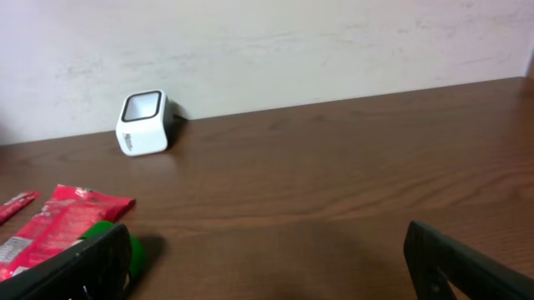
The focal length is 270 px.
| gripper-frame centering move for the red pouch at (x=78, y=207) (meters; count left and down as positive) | [0.240, 0.140] |
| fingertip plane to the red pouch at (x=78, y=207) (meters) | 0.209 |
